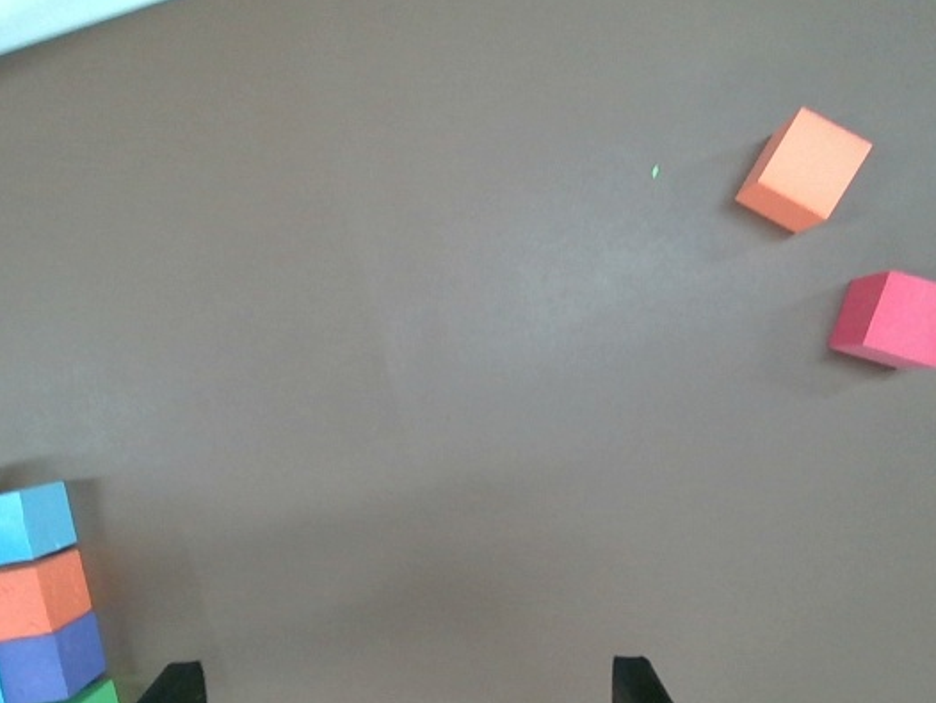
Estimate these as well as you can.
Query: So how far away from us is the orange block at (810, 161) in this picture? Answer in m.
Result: 0.512 meters
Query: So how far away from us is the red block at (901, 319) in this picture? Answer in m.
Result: 0.521 meters
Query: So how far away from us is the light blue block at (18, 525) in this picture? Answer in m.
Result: 0.582 meters
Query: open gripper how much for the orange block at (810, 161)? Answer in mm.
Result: 67 millimeters
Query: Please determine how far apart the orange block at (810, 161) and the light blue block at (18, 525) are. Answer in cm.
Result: 70.3 centimeters
